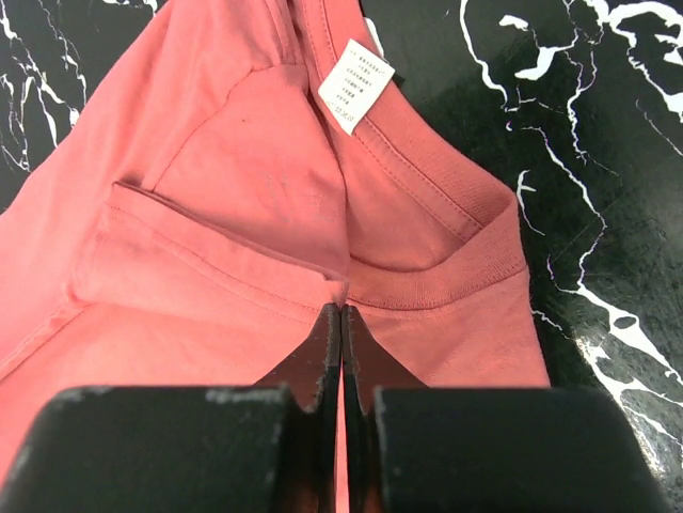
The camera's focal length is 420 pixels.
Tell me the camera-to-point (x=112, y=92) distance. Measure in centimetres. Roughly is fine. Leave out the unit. 24
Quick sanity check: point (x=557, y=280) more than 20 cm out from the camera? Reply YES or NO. NO
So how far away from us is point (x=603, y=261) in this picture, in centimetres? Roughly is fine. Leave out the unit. 16
